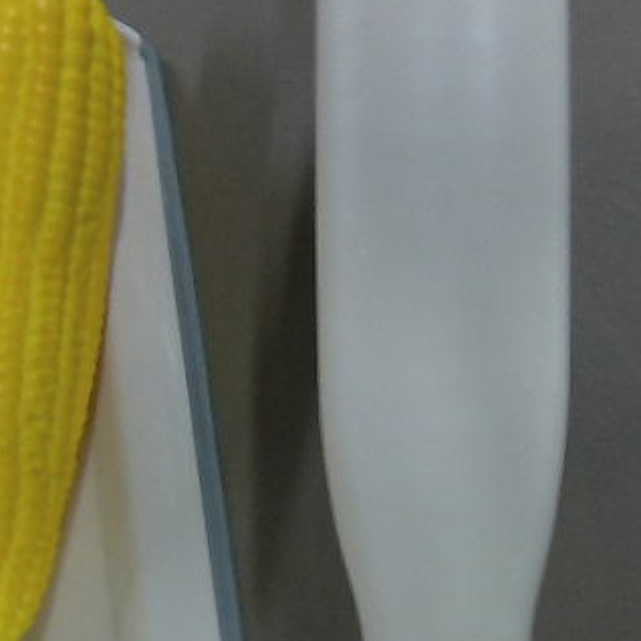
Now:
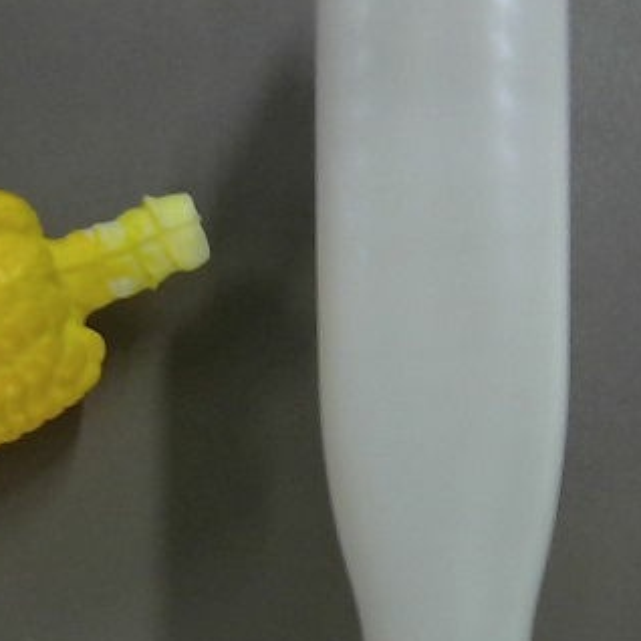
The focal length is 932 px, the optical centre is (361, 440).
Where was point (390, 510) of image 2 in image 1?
moved
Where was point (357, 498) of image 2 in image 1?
moved
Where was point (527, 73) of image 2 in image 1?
moved
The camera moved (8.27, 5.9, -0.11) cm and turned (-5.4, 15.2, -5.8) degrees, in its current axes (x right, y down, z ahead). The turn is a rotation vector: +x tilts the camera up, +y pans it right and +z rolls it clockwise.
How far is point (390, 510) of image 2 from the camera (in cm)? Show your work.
Same point in image 1: it moved, so can't triangulate
Depth ≈ 12.2 cm
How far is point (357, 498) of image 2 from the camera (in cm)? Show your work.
Same point in image 1: it moved, so can't triangulate
Depth ≈ 12.5 cm
